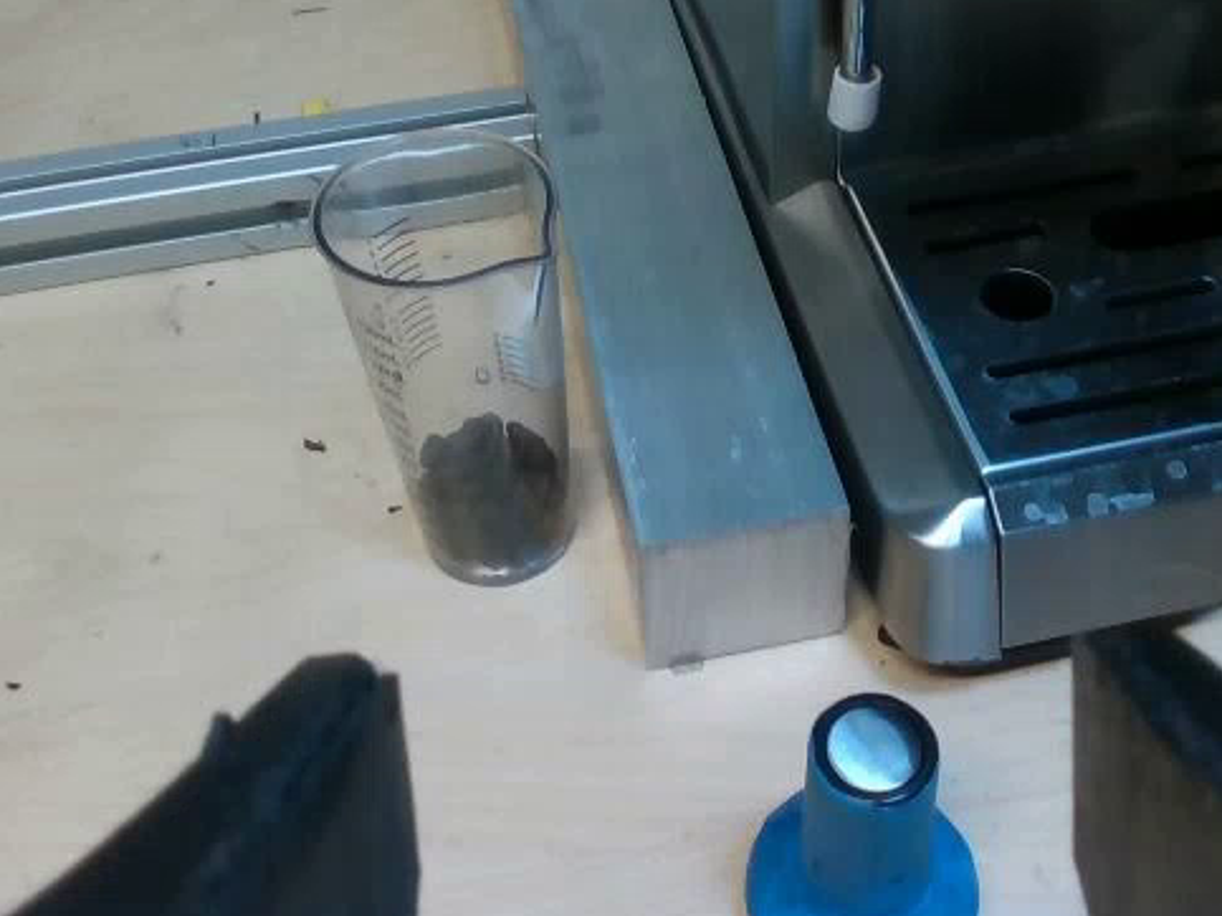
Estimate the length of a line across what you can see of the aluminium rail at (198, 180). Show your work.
True span ≈ 3.9 cm
Edge pixels: (191, 136), (212, 261)
Apparent span = √((212 − 191)² + (261 − 136)²) = 127 px
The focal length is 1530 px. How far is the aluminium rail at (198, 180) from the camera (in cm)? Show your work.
Depth = focal length × true span ÷ apparent span = 1530 × 3.9 ÷ 127 = 47.0 cm
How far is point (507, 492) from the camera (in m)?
0.374
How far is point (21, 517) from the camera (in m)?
0.420
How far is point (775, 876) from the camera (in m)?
0.325
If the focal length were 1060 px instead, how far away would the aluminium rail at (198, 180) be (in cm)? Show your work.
Depth = focal length × true span ÷ apparent span = 1060 × 3.9 ÷ 127 = 32.6 cm
